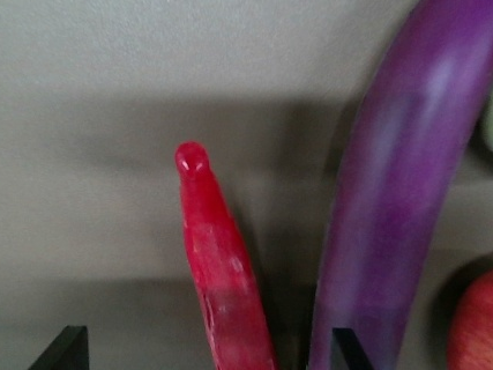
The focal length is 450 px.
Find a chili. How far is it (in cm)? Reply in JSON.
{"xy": [229, 323], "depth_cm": 18.2}
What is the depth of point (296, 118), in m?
0.18
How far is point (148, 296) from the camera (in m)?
0.20
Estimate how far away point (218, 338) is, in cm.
18.4
